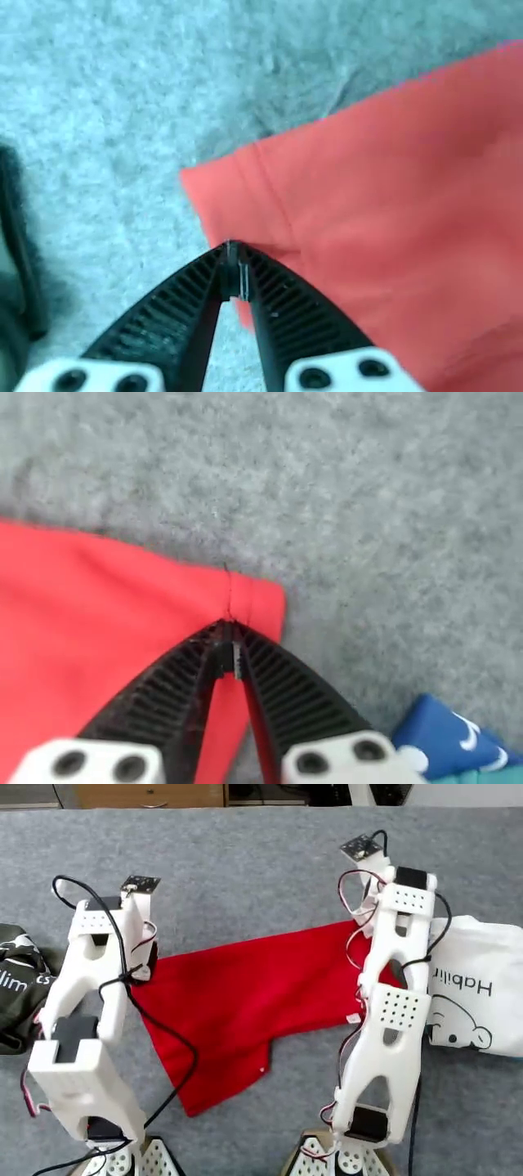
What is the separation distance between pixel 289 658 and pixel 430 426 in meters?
0.086

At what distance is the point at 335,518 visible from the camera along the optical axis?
0.124 m

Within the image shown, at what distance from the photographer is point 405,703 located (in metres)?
0.151

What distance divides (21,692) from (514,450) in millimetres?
181

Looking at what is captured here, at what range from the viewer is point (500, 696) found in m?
0.156

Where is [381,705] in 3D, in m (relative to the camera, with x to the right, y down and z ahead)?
(0.050, 0.049, 0.150)

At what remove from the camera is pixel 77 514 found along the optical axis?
0.115 meters

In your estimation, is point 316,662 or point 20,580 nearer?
point 20,580

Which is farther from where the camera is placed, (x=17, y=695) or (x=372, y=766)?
(x=17, y=695)

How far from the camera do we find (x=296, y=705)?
0.093m

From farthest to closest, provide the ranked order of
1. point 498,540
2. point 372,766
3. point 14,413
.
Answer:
point 498,540, point 14,413, point 372,766

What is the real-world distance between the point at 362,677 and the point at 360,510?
0.065m

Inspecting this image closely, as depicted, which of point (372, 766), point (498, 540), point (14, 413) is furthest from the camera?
point (498, 540)

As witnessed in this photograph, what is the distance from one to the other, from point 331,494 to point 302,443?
1.9 cm

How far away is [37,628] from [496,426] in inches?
6.27

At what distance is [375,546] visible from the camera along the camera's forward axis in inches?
5.08

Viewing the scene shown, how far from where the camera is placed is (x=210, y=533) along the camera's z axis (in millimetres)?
121

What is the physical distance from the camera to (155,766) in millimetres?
71

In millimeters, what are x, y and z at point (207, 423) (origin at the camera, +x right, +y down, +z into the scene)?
(-14, -48, 111)

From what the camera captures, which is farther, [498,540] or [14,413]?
[498,540]

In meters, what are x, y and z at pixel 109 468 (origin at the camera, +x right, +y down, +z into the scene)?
(-0.044, -0.035, 0.112)

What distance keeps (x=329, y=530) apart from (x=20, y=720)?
12.2 centimetres

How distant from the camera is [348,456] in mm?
118
